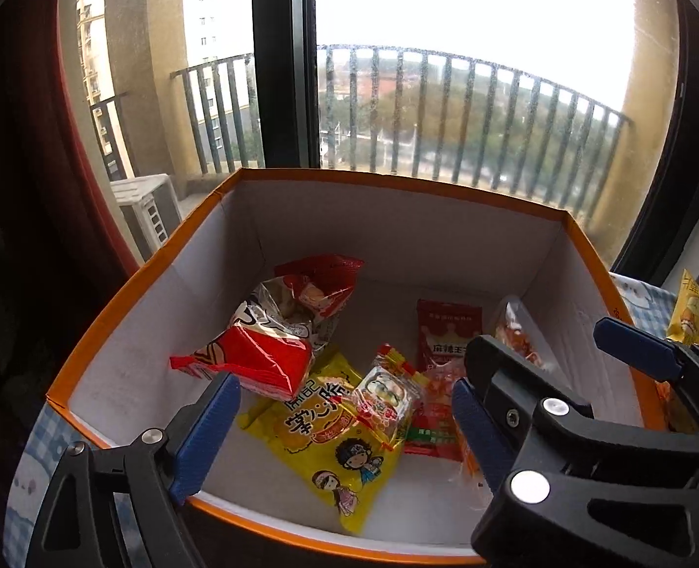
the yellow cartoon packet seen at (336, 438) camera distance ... 6 inches.
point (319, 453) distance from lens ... 6 inches.
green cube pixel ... Not visible.
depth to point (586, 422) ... 2 inches.
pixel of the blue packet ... Blue packet not visible.
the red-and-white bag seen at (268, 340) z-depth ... 6 inches.
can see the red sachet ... True.
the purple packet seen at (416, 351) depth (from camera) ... Not in the image.
